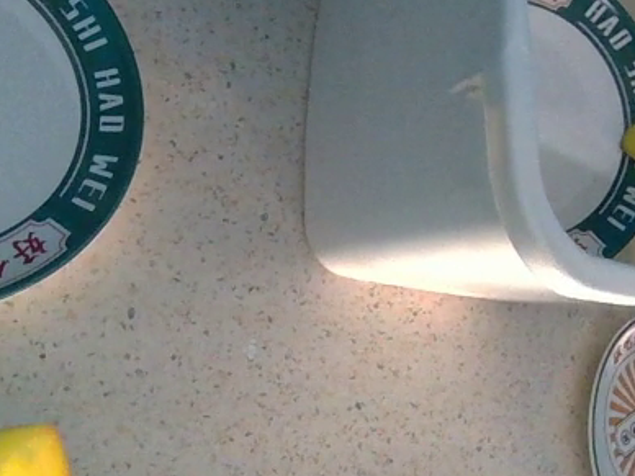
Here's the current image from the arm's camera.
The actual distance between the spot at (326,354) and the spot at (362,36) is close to 16.8 cm.
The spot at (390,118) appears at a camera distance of 27.2 cm.
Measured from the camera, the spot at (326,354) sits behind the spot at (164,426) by 4.8 cm.
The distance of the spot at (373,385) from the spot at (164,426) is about 12.0 cm.
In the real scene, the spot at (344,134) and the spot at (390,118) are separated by 4.6 cm, point to point.
